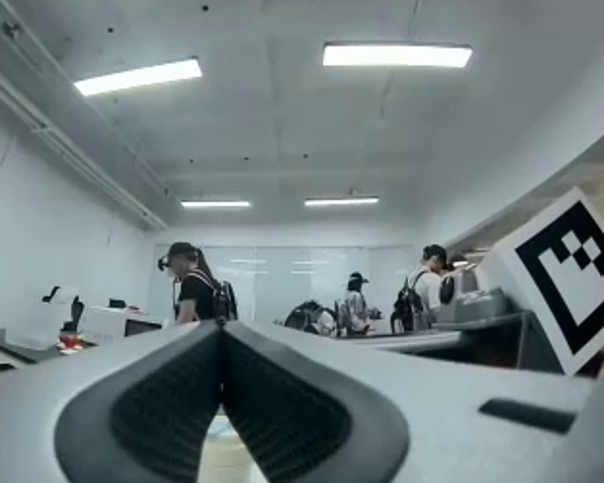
The spot at pixel (89, 45) sits 2.0 m from the camera.
Between the spot at pixel (262, 25) and the spot at pixel (345, 229), the more distant from the lens is the spot at pixel (345, 229).
The spot at pixel (22, 110) sits 1.8 m from the camera.
Checking the spot at pixel (60, 68) against the spot at pixel (264, 25), the farther from the camera turns out to be the spot at pixel (264, 25).
From the viewpoint of this photo, the spot at pixel (239, 39) is 2.4 m away.
